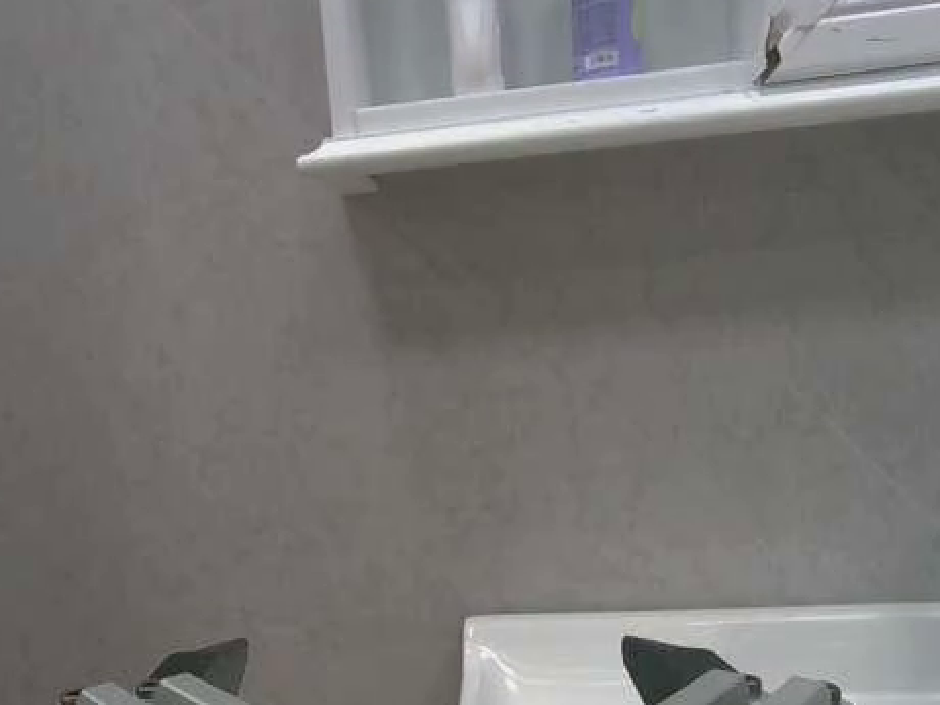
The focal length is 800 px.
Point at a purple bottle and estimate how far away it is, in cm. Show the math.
Position in the image: (607, 17)
Edge pixels: (574, 23), (635, 21)
Size in the image = sqrt((635 - 574)**2 + (23 - 21)**2) = 61 px
True size ~ 4.0 cm
Depth = focal length * true size / size in the image = 800 * 4.0 / 61 = 52.5 cm
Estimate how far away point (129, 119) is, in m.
0.658
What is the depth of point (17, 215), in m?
0.689
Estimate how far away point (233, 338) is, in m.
0.684
